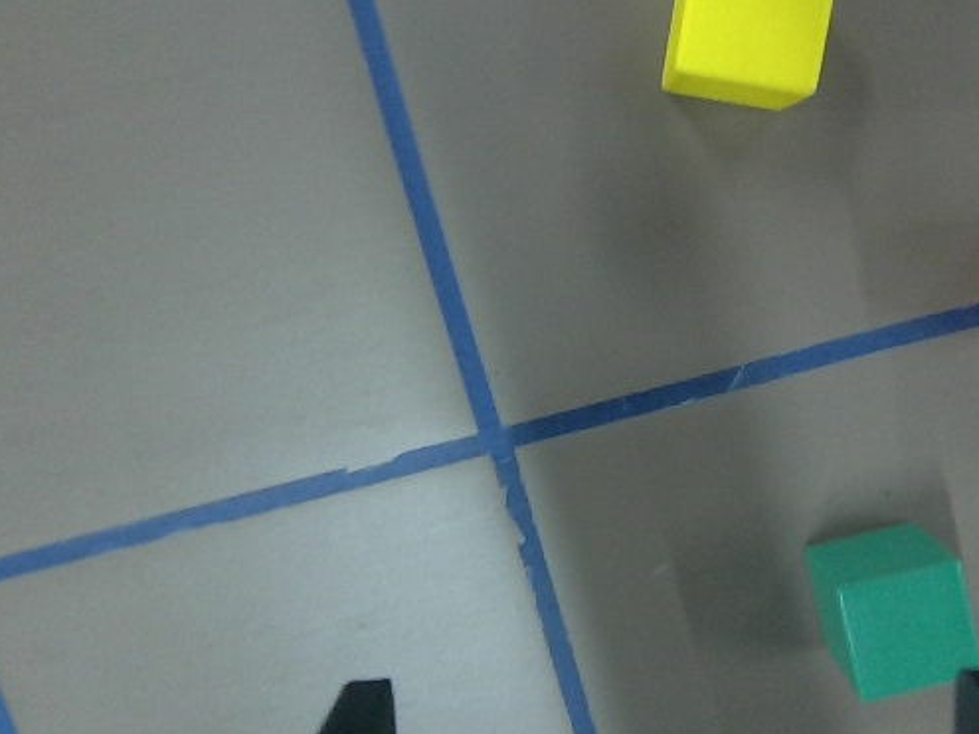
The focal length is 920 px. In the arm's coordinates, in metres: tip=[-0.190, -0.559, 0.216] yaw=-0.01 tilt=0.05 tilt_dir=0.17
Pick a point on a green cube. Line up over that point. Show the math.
Green cube: at (892, 598)
Going straight down, the gripper lands at: (606, 446)
Offset right in the picture ≈ 0.107 m
Offset up in the picture ≈ -0.052 m
Picture right, in the arm's axes = (cos(yaw), sin(yaw)) = (cos(-0.01), sin(-0.01)) = (1.000, -0.010)
Picture up, in the arm's axes = (-sin(yaw), cos(yaw)) = (0.010, 1.000)
Move = offset right × picture right + offset up × picture up = 0.107 × (1.000, -0.010) + (-0.052) × (0.010, 1.000) = (0.106, -0.053) m
Target = tip + move = (-0.190, -0.559) + (0.106, -0.053) = (-0.084, -0.612) m
Distance to move = √(0.106² + (-0.053)²) = 0.119 m
Already lined up (within 0.02 m)? 0.119 ≥ 0.02, so no
